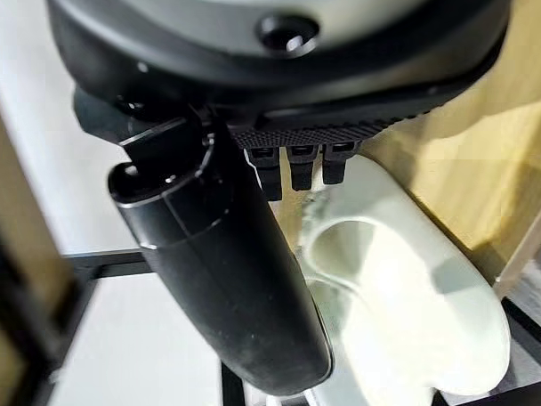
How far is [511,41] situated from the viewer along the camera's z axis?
0.132 metres

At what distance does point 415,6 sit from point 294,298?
71mm

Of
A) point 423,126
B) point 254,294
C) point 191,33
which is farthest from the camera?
point 423,126

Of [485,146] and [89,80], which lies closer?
[89,80]

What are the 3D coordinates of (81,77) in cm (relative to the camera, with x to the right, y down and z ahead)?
(-3.6, -2.4, 5.2)

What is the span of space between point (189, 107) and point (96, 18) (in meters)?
0.018

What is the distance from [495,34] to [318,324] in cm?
8.8

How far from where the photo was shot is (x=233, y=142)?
0.209 ft

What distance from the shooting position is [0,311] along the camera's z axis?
8.81 inches

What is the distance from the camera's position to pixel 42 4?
240 millimetres

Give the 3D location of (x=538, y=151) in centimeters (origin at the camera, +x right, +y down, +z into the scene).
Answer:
(12.7, -2.4, 12.6)

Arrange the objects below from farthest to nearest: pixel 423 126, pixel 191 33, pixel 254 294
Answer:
pixel 423 126
pixel 254 294
pixel 191 33

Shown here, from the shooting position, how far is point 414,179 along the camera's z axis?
0.210 m

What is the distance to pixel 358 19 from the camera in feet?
0.136

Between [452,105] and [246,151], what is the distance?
0.144 meters

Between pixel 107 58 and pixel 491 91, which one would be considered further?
pixel 491 91

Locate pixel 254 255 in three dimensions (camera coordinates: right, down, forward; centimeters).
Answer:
(-0.4, 1.3, 6.7)

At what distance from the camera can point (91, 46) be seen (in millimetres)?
45

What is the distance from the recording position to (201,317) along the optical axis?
7.0 cm

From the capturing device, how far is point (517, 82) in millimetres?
131

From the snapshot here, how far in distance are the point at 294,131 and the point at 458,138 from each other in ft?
0.508

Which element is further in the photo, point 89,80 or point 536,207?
point 536,207

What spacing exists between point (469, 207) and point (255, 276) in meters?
0.160
